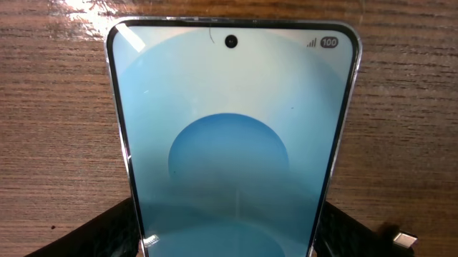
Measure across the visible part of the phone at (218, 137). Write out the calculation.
Actual size ≈ 7.1 cm
Edge pixels: (120, 137), (339, 137)
Size in the image = 339 - 120 = 219 px
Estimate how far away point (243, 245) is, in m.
0.092
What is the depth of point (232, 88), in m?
0.067
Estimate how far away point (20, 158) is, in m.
0.085
